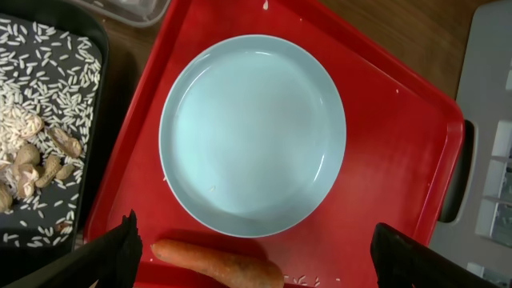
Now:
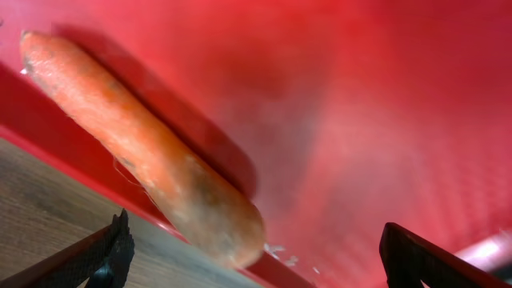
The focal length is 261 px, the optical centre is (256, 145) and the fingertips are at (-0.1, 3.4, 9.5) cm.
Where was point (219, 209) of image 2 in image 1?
[249, 269]
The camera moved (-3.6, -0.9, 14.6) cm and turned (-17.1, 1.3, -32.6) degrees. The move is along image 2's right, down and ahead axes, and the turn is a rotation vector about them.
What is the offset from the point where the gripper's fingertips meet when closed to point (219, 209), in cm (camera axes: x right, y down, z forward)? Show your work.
Match in image 1: (249, 269)
Lens distortion: small
With the camera's turn undone = (249, 269) rotated by (17.1, -1.3, 32.6) degrees = (204, 165)
Shift in y = 165 − 209 = -44 px
Pixels from centre = 165 − 145 = 20 px
Depth = (focal length × move down − pixels from centre × move ahead) / shift = (261 × (-0.9) − 20 × 14.6) / (-44) = (-234.9 − 292) / (-44) = -526.9 / (-44) = 12.0 cm
Right of the camera = (x − centre x) × depth / focal length = (219 − 256) × 12.0 / 261 = -1.7 cm
Down from the camera = (y − centre y) × depth / focal length = (209 − 145) × 12.0 / 261 = 2.9 cm
Offset = (right, down, depth) − fingertips = (-1.7, 2.9, 12.0) − (-0.1, 3.4, 9.5) = (-1.6, -0.5, 2.5) cm
If I closed now, would that point be between the fingertips? no
